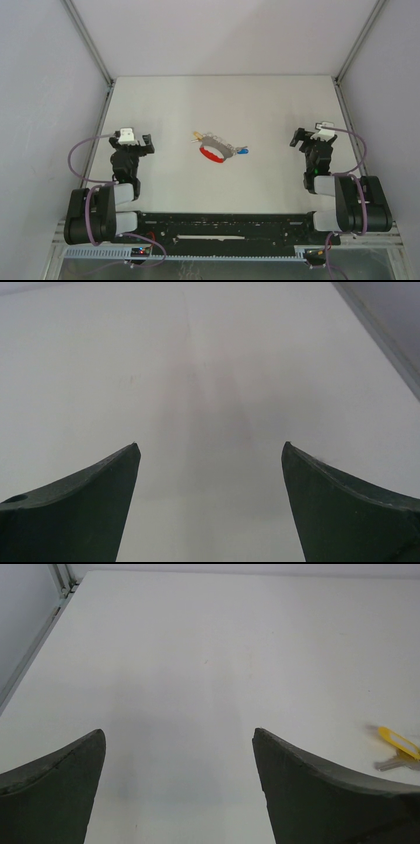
the yellow-tagged key at [400, 744] side relative to gripper (left/right): right
fingers to the yellow-tagged key at [400, 744] forward along the gripper's axis: 0.05 metres
